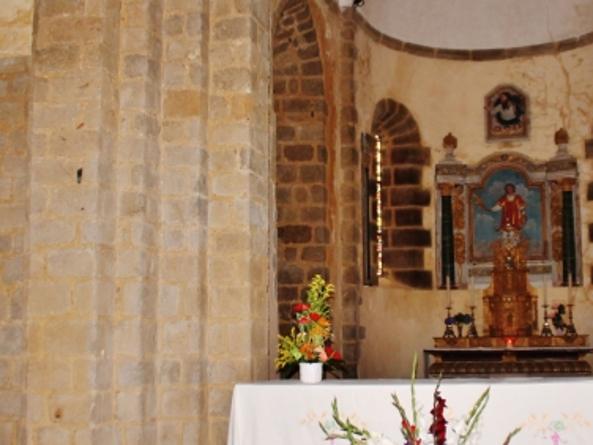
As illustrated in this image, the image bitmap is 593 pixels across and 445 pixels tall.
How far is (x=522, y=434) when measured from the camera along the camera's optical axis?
189 inches

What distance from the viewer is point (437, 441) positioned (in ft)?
10.6

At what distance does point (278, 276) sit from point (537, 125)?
4.30 m

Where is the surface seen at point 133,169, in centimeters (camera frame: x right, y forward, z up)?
(-108, 607, 35)

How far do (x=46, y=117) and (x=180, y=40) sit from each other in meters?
1.05

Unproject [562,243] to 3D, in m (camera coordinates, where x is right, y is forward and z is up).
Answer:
(3.42, 11.26, -0.28)

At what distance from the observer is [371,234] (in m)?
11.0

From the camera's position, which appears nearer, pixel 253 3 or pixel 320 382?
pixel 320 382

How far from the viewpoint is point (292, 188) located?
9.87m

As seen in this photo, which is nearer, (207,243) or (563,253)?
(207,243)

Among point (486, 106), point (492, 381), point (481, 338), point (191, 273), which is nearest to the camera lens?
point (492, 381)

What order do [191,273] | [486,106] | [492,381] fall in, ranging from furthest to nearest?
[486,106], [191,273], [492,381]

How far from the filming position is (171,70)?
6.33 meters

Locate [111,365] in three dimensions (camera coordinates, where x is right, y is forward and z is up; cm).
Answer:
(-119, 596, -92)

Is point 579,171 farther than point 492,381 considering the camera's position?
Yes

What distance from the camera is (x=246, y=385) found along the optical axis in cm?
542

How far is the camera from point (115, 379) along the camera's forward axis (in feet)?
19.6

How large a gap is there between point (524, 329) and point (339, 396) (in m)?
5.95

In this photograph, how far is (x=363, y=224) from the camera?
34.3 ft

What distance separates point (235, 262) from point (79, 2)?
205 centimetres

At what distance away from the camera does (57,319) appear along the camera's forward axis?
5879 mm

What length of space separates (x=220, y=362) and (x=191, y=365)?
188mm

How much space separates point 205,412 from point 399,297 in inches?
224
